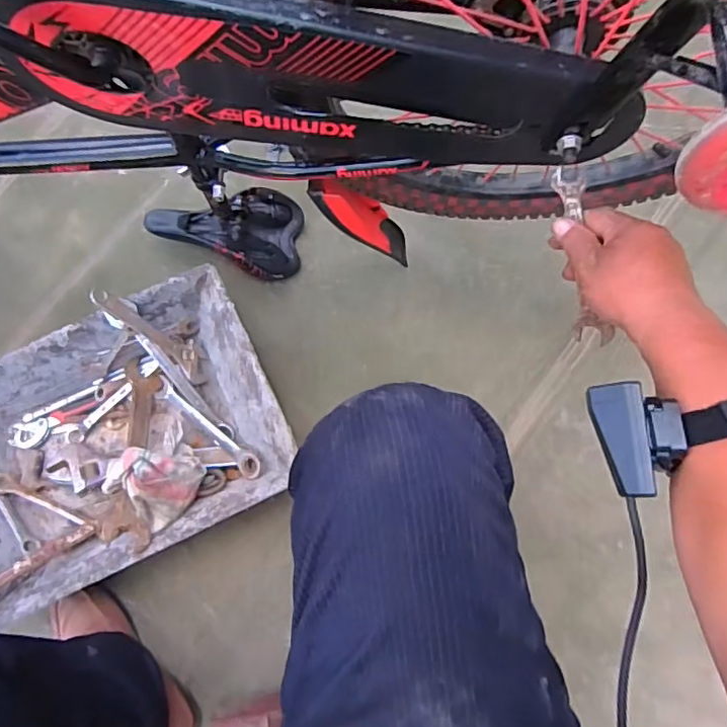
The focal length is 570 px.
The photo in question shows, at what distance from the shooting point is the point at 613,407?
1.231ft

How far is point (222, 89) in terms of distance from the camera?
1.409 feet

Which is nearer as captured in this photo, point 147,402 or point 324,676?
point 324,676

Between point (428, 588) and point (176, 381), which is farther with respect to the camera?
point (176, 381)

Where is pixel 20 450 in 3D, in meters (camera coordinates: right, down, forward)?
(-0.507, 0.128, 0.801)

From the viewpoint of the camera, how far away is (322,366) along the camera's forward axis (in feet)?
2.77

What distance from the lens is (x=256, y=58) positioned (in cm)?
39.6

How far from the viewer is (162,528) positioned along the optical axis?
70.7 cm

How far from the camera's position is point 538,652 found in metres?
0.37

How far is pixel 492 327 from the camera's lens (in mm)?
844

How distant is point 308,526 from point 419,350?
0.48 m

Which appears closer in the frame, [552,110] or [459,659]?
[459,659]

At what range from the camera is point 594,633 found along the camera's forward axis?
2.596ft

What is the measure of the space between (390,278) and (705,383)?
53.2cm

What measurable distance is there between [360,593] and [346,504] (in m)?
0.05

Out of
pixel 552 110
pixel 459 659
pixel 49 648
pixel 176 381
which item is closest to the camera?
pixel 459 659

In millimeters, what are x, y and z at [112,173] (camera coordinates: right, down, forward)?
(-394, -298, 856)

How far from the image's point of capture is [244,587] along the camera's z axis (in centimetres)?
76.0

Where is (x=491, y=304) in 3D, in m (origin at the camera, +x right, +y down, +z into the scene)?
(0.179, -0.086, 0.846)

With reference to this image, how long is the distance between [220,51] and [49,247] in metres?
0.63

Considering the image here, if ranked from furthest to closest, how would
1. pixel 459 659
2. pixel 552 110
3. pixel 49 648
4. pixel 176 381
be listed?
pixel 176 381 > pixel 49 648 > pixel 552 110 > pixel 459 659

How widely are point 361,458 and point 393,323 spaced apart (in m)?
0.50

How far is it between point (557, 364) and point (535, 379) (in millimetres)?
35
